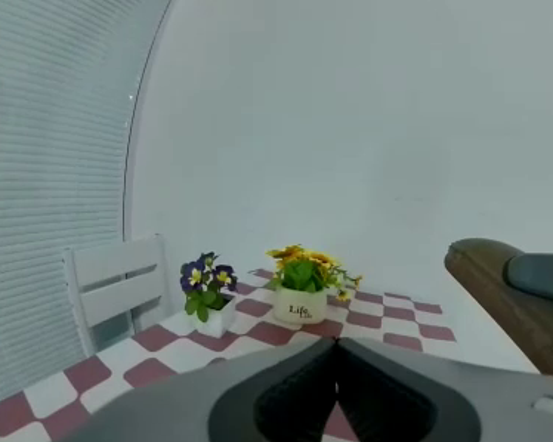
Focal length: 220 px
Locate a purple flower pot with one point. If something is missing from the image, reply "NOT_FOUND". (207, 286)
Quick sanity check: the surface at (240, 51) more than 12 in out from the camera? Yes
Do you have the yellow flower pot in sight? Yes
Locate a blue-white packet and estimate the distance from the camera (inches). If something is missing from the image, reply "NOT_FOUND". NOT_FOUND
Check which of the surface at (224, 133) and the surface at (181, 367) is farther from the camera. The surface at (224, 133)
